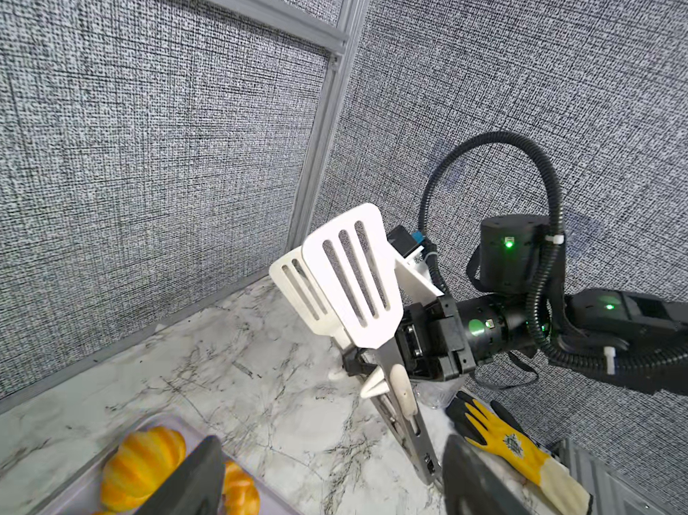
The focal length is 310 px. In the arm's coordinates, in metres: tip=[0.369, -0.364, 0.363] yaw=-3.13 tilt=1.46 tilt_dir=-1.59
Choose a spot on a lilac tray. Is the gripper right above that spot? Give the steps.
Lilac tray: at (73, 501)
Where the gripper would land: below the image
Error right in the image ≈ -0.181 m
Error up in the image ≈ 0.097 m
Image right, in the arm's axes = (cos(yaw), sin(yaw)) = (cos(-3.13), sin(-3.13)) = (-1.000, -0.012)
Image up, in the arm's axes = (-sin(yaw), cos(yaw)) = (0.012, -1.000)
Move = error right * image right + error up * image up = -0.181 * (-1.000, -0.012) + 0.097 * (0.012, -1.000) = (0.182, -0.095) m
Target = tip + move = (0.369, -0.364) + (0.182, -0.095) = (0.551, -0.459) m
Length of the move = sqrt(0.182^2 + (-0.095)^2) = 0.205 m
Lined up (within 0.02 m)? 0.205 >= 0.02, so no
